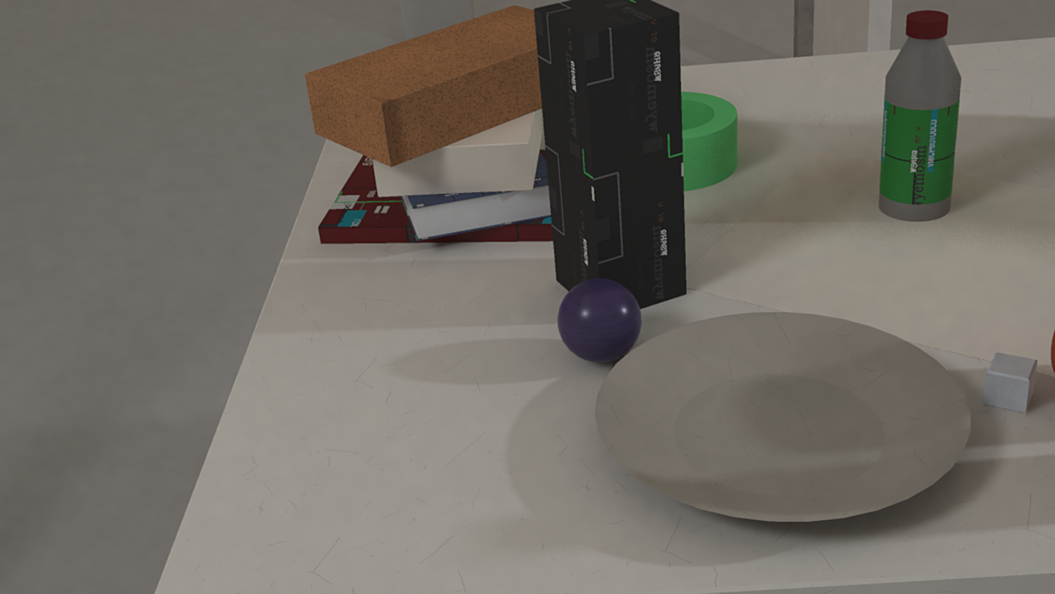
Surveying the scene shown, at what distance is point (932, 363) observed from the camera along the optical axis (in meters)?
0.793

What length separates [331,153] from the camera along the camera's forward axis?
124.0 cm

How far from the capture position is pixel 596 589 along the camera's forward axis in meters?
0.675

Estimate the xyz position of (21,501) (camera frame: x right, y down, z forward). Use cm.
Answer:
(-86.1, 34.8, 217.7)

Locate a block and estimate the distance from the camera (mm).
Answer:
(1010, 382), 773 mm

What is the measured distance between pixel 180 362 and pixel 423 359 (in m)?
1.761

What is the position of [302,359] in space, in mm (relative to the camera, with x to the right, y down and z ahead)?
(-159, 44, 906)

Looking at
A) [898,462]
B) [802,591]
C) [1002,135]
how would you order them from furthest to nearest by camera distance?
[1002,135]
[898,462]
[802,591]

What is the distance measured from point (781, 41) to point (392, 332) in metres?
3.218

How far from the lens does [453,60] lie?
102.1cm

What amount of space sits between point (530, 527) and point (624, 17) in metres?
0.338

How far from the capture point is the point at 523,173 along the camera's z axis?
100.9 centimetres

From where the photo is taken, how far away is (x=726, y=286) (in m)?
0.946

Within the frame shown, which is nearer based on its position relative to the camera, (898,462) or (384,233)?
(898,462)

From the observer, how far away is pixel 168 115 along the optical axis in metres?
3.801

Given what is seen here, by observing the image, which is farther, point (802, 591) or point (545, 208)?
point (545, 208)

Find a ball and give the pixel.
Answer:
(599, 320)

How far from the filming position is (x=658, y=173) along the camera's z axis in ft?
2.899

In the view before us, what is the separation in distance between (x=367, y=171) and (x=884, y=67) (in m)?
0.551
